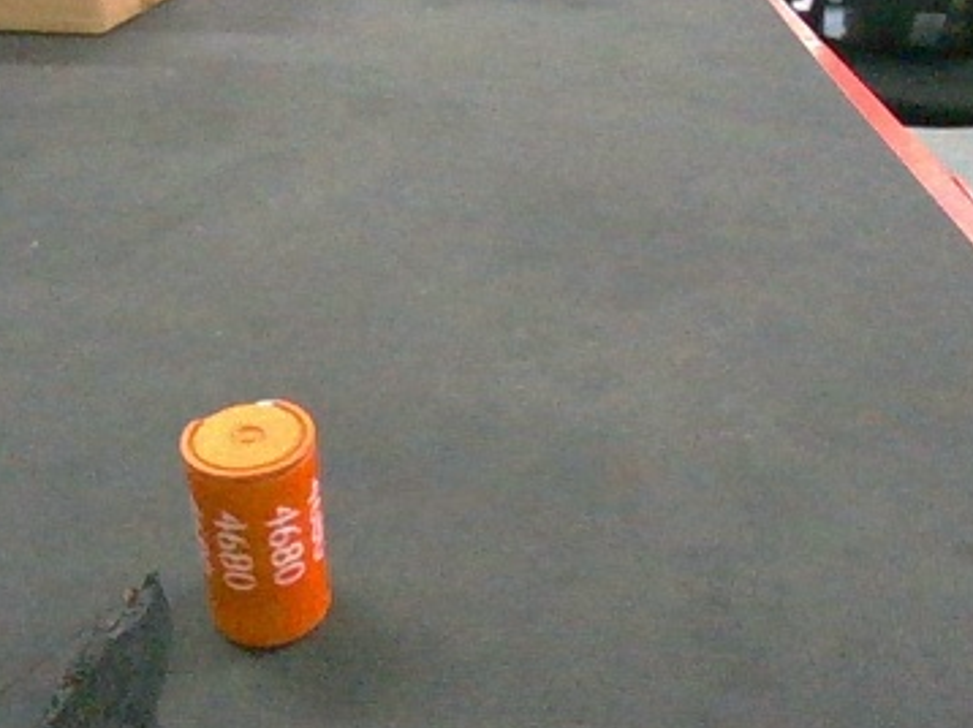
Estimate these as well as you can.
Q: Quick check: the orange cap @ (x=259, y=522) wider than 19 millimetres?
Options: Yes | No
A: Yes
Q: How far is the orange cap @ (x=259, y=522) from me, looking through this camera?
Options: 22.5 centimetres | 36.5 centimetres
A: 36.5 centimetres
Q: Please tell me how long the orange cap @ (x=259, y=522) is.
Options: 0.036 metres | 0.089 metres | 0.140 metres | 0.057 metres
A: 0.089 metres
